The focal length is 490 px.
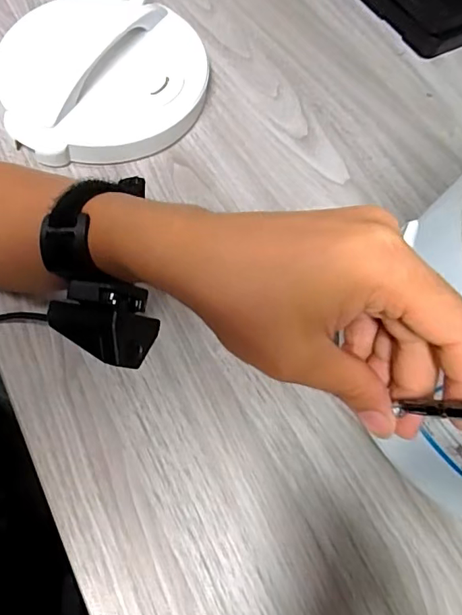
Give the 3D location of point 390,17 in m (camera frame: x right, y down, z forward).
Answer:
(0.159, -0.310, 0.550)

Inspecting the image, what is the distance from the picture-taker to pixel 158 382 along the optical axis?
361mm

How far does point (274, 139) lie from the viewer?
0.465 metres

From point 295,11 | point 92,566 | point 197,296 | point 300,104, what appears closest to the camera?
point 197,296

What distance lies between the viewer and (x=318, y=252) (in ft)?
0.622

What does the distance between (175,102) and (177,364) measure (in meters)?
0.231

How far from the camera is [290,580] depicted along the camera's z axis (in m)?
0.339

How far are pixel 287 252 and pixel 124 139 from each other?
0.859 feet

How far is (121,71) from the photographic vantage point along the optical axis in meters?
0.423

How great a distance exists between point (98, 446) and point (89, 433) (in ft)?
0.034

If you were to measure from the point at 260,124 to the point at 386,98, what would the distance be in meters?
0.130

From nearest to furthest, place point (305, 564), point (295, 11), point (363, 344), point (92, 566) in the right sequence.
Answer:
point (363, 344), point (92, 566), point (305, 564), point (295, 11)

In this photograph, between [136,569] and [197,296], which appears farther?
[136,569]

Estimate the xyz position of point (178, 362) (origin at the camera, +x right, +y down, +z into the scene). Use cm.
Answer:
(-4.4, 3.9, 37.0)

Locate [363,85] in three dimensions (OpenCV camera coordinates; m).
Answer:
(0.121, -0.221, 0.509)

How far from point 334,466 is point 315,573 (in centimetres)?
6.6

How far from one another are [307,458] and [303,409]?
0.033m

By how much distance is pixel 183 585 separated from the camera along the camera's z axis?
32.2 cm

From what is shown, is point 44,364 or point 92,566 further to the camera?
point 44,364

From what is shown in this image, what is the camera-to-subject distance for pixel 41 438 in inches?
12.98

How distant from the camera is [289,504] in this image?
0.354 m

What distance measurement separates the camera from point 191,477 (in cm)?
34.5

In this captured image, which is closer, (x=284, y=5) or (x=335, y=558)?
(x=335, y=558)
